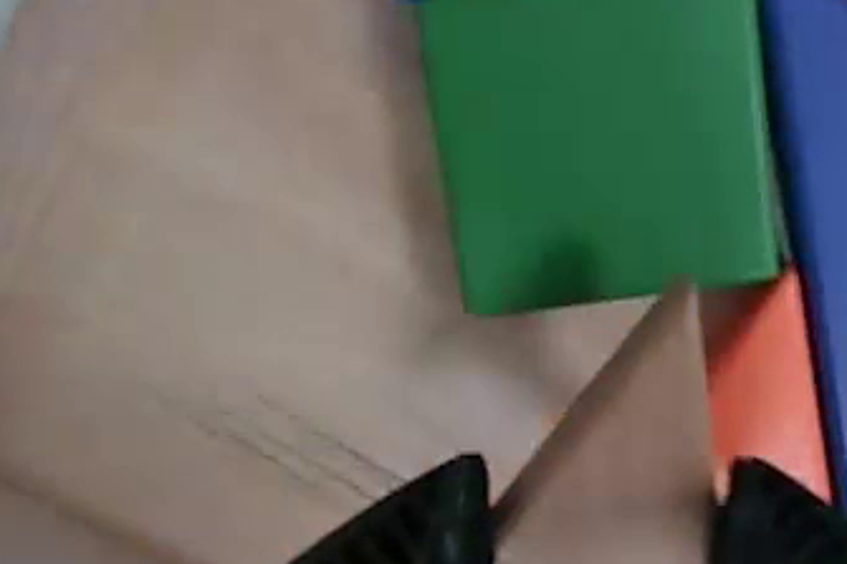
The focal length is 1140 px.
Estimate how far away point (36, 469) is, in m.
0.14
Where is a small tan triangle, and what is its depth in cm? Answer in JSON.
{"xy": [605, 512], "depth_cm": 11.1}
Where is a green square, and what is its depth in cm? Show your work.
Location: (595, 94)
Edges: (441, 159), (764, 113)
Span in the image = sqrt((764 - 441)**2 + (159 - 113)**2) = 326 px
True span ~ 3.3 cm
Depth = focal length * true span / span in the image = 1140 * 3.3 / 326 = 11.5 cm
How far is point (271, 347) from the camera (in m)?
0.13
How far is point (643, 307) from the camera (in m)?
0.13
